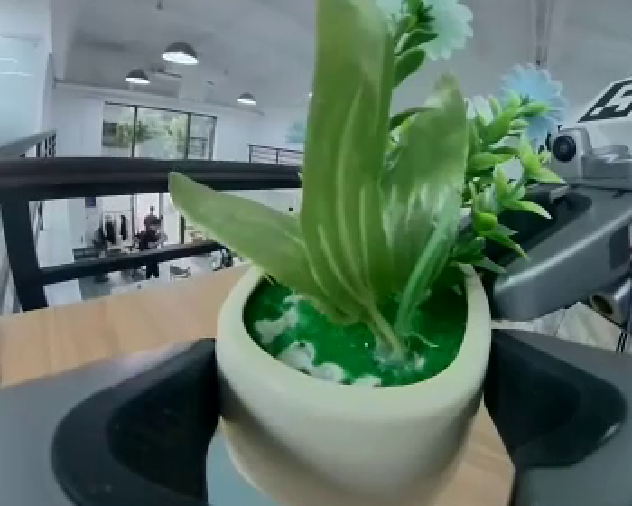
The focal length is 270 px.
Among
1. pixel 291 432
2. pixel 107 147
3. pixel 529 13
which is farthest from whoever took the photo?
pixel 107 147

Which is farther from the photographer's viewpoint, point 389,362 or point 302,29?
point 302,29

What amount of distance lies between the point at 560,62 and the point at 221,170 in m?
5.87

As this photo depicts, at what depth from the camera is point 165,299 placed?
1.793 ft

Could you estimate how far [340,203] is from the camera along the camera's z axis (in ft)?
0.25

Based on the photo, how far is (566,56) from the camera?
8.914 feet

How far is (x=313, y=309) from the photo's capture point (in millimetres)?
96

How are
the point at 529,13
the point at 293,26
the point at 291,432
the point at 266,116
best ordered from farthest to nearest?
the point at 266,116 > the point at 293,26 > the point at 529,13 > the point at 291,432

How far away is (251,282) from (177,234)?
7760mm

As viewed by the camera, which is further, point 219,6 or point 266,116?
point 266,116

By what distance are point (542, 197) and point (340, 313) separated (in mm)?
144

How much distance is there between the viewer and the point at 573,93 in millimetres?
3030

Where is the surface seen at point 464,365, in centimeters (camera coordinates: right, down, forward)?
(4.2, 3.4, 7.0)

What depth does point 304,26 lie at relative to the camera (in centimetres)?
389.3

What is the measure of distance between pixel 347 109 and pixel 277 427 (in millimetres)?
90

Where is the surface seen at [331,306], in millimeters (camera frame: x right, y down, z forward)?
(5, 17, 89)

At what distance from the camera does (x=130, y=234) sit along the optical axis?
603.8cm

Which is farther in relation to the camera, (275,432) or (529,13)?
(529,13)

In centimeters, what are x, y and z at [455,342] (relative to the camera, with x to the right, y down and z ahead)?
(4.6, 3.1, 8.4)

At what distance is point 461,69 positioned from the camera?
419.9 cm

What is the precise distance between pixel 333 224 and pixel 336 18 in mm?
57

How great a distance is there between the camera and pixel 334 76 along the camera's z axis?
6.2 cm

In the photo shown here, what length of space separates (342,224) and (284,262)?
0.02m
